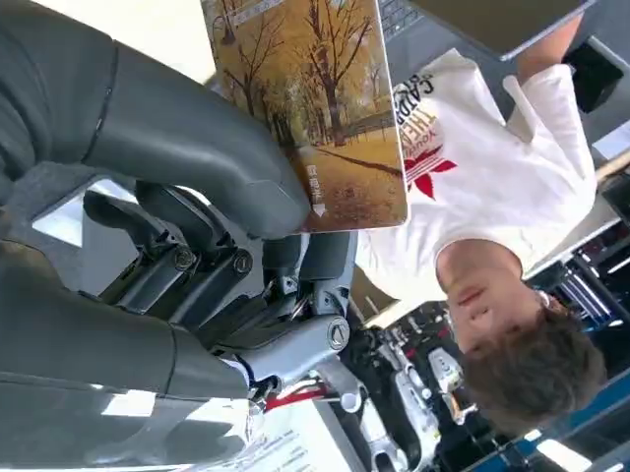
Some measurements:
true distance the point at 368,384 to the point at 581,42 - 262.1 centimetres.
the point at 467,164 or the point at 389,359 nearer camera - The point at 467,164.
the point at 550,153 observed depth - 73.8 centimetres.
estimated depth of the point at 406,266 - 88.6 centimetres.
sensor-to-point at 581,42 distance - 280.7 centimetres.
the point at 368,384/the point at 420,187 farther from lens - The point at 368,384.
